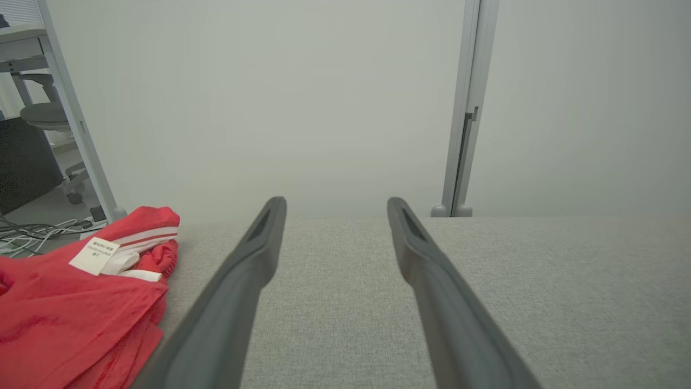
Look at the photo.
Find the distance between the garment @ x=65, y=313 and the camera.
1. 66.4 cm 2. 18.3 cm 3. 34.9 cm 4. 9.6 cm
2.

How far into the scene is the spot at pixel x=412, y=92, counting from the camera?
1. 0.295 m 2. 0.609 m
2.

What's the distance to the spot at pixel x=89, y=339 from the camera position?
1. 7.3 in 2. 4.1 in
1.

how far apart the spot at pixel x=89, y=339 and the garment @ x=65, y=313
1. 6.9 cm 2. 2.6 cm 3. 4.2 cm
2.

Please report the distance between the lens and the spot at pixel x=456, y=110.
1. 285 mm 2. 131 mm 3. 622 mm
3.

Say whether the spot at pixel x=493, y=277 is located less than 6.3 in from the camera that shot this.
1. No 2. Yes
1.

